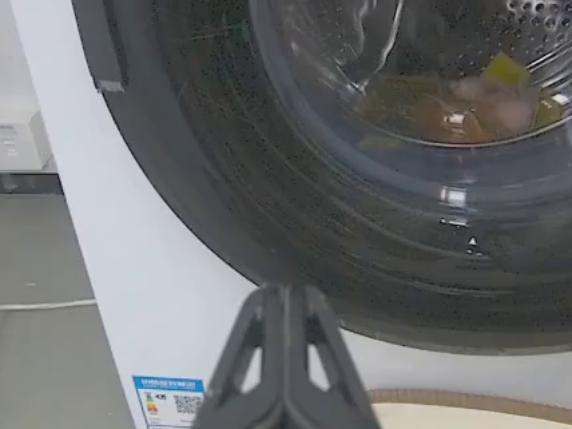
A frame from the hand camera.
[request] Which is farther out, the point at 535,43 or the point at 36,229? Answer in JSON.
[reply] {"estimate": "point at 36,229"}
[request] Which is farther out, the point at 505,369 or the point at 548,247? Answer in JSON.
[reply] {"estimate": "point at 505,369"}
[request] Checking: how far is the point at 500,48 from my camera right now? [cm] Answer in JSON.
[reply] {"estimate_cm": 43.9}
